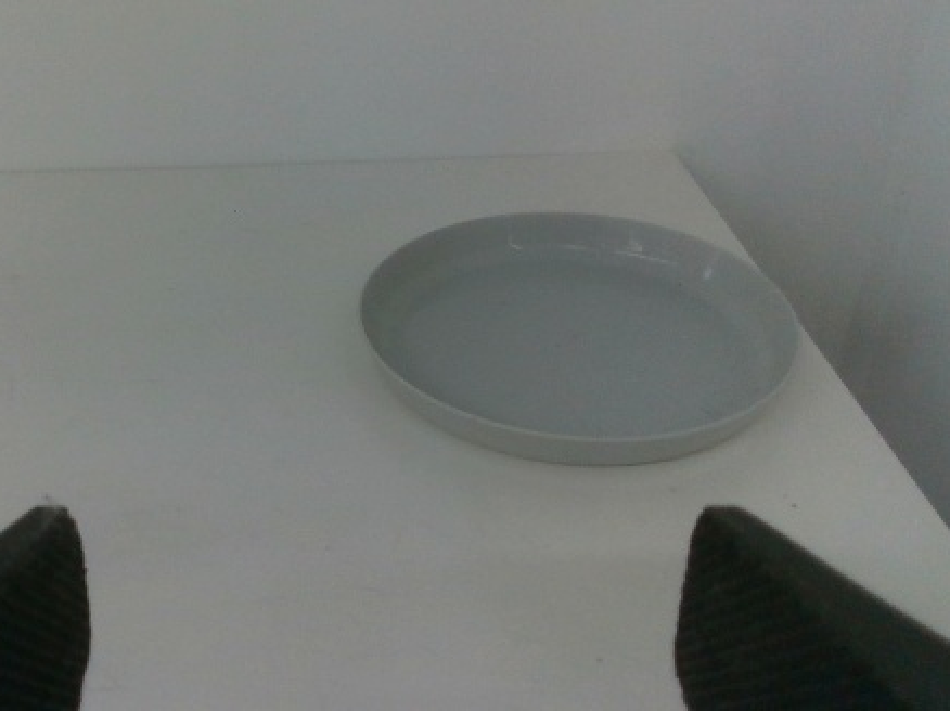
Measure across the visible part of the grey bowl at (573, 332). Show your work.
Physical size ≈ 18.0 cm
Opposite edges: (365, 339), (799, 339)
Size in the image = 799 − 365 = 434 px
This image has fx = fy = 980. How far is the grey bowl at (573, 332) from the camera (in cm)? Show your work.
Depth = focal length × physical size ÷ size in the image = 980 × 18.0 ÷ 434 = 40.6 cm
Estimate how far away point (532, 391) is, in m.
0.41
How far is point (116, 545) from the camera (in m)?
0.34
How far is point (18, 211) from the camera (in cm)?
56.9
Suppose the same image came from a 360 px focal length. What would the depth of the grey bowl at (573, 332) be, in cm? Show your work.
Depth = focal length × physical size ÷ size in the image = 360 × 18.0 ÷ 434 = 14.9 cm
